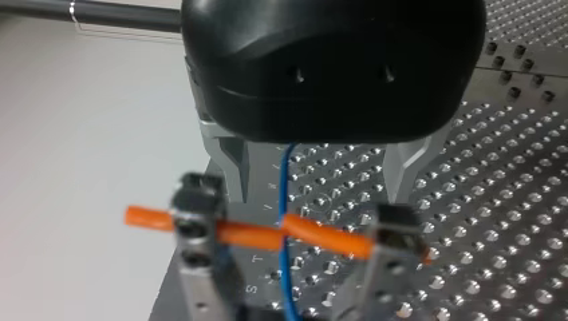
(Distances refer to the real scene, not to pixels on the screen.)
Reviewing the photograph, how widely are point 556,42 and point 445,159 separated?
27.9cm

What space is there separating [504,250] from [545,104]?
0.191 metres

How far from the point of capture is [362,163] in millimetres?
303

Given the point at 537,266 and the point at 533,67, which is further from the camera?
the point at 533,67

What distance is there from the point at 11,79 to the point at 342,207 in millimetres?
348

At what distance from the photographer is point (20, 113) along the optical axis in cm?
35.7

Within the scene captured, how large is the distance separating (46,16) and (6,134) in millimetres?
284

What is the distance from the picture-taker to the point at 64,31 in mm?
475

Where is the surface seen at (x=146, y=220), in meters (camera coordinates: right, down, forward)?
(-0.019, 0.006, 0.056)

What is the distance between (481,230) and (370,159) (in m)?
0.090

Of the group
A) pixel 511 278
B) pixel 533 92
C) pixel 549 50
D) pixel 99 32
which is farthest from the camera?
pixel 99 32

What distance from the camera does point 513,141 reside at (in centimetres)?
33.2

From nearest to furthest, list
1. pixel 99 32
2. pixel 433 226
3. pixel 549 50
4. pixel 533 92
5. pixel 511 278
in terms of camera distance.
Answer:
1. pixel 511 278
2. pixel 433 226
3. pixel 533 92
4. pixel 549 50
5. pixel 99 32

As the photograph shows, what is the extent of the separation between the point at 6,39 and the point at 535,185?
544 mm

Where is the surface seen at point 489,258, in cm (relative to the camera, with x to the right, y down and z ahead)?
(12.2, 5.2, 24.8)

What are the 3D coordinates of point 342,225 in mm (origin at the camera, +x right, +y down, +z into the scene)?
(34, 34, 261)

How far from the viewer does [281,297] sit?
22.3 cm

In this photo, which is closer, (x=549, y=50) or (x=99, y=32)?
(x=549, y=50)

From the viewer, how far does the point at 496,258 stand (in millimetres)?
250

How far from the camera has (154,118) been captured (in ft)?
1.192

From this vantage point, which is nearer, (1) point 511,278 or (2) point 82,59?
(1) point 511,278

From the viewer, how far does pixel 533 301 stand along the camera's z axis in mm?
228

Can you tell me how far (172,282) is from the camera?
22.7 cm
